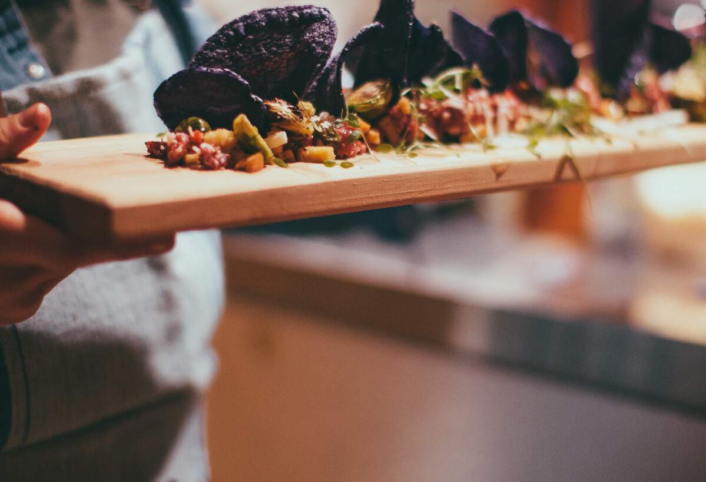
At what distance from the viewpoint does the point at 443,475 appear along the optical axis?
1.18 meters

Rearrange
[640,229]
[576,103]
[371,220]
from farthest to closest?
[640,229] → [371,220] → [576,103]

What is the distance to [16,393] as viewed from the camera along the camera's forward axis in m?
0.71

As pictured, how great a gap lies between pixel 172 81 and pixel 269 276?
85 centimetres

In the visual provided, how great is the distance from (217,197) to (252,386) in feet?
3.26

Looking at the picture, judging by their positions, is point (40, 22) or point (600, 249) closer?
point (40, 22)

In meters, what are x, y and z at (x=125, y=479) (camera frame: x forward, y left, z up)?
(0.84, 0.21, -0.22)

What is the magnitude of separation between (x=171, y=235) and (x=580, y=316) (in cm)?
65

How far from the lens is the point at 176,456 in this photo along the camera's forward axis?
91 cm

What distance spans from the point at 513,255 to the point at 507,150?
2.23ft

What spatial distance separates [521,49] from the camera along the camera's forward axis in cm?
78

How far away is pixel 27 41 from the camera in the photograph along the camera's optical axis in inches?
31.2

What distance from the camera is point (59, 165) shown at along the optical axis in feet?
1.83

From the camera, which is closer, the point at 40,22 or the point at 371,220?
the point at 40,22

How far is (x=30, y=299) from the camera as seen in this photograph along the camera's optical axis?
567mm

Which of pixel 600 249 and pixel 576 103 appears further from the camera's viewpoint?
pixel 600 249

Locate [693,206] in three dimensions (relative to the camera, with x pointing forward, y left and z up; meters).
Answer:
(1.14, -0.46, 0.05)

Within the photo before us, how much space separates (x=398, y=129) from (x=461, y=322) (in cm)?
52

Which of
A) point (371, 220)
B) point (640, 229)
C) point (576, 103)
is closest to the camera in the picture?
point (576, 103)

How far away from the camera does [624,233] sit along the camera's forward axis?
1.47m

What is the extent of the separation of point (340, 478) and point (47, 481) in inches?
23.5

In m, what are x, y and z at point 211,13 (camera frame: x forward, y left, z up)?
(2.12, 0.34, 0.55)

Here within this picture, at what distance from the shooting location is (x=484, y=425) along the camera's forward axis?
1.14m
